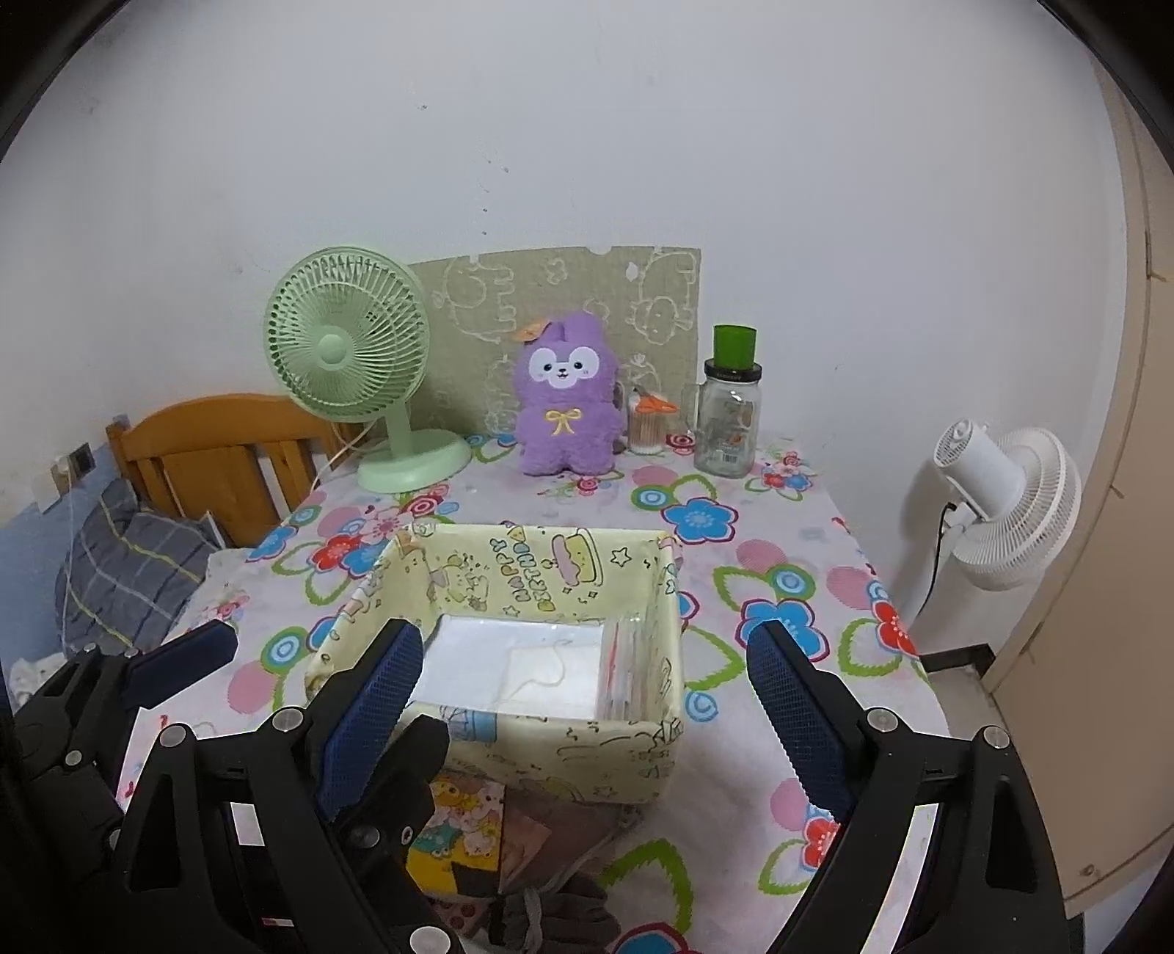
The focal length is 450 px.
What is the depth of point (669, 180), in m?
0.49
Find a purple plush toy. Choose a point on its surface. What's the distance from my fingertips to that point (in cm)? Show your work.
Where the fingertips would meet: pixel (587, 627), depth ≈ 12.9 cm
Purple plush toy: pixel (564, 379), depth ≈ 55.7 cm
Ahead = object depth − fingertip depth = 55.7 − 12.9 = 42.8 cm
Right of the fingertips ≈ -2.5 cm
Down from the fingertips ≈ -19.3 cm
Total distance = √(ahead² + right² + down²) = √(42.8² + (-2.5)² + (-19.3)²) = 47.0 cm
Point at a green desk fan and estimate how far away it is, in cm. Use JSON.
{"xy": [344, 319], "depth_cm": 40.9}
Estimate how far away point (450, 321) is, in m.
0.63
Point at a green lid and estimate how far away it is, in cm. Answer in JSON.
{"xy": [731, 339], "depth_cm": 48.1}
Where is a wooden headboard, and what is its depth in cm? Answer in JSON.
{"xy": [205, 478], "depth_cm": 78.4}
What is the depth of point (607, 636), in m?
0.32
